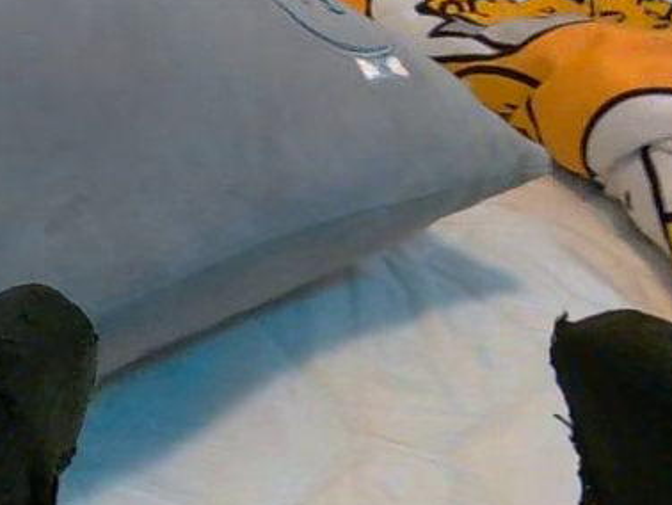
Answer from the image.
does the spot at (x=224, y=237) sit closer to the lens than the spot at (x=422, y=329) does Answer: yes
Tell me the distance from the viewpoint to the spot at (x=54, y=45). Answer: approximately 22.5cm
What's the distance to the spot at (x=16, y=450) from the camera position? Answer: approximately 6.9cm
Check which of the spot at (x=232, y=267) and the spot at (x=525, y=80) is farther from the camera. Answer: the spot at (x=525, y=80)
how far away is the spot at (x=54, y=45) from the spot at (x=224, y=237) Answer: approximately 8.2cm
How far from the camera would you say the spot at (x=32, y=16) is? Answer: approximately 22.9cm
